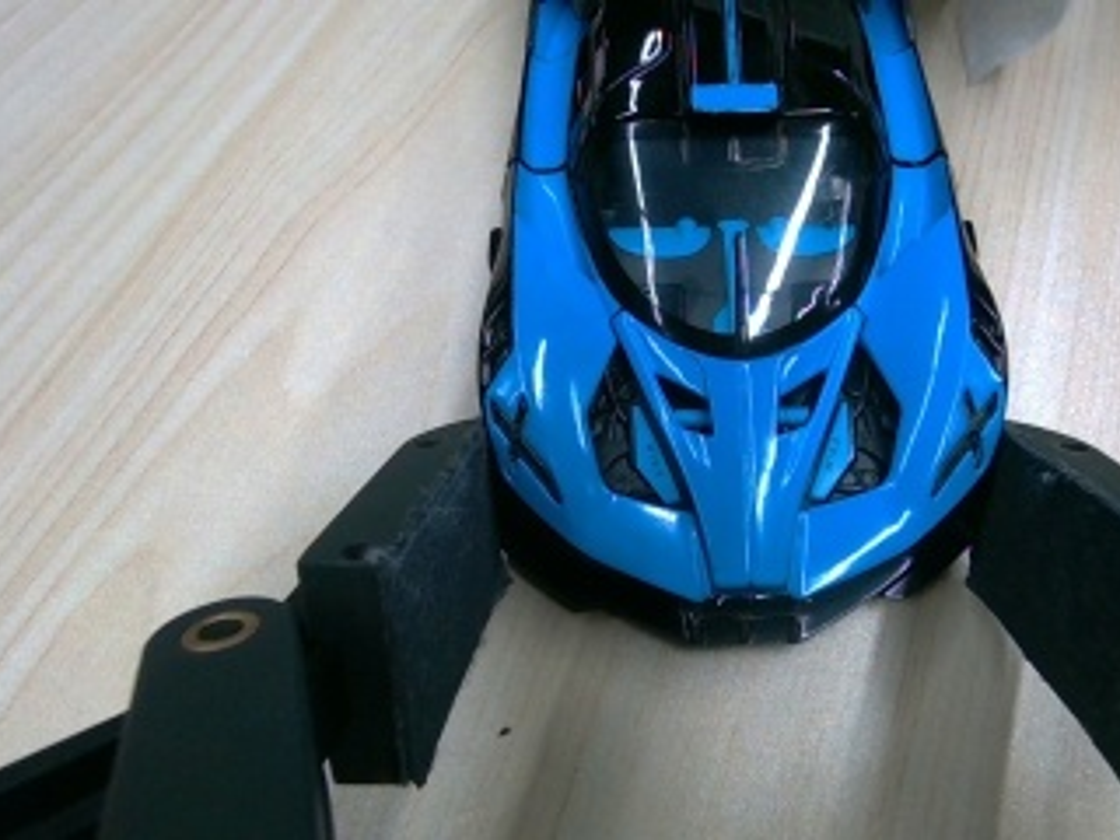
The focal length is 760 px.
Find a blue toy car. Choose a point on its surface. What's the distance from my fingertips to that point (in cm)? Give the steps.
Where the fingertips would meet: pixel (736, 470), depth ≈ 11.4 cm
Blue toy car: pixel (747, 348), depth ≈ 8.6 cm
Forward = object depth - fingertip depth = 8.6 - 11.4 = -2.8 cm
Right of the fingertips ≈ -0.1 cm
Down from the fingertips ≈ -1.6 cm
Distance = sqrt(forward^2 + right^2 + down^2) = sqrt((-2.8)^2 + (-0.1)^2 + (-1.6)^2) = 3.2 cm
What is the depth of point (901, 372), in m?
0.085
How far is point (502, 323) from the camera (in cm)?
8.9
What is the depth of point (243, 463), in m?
0.115
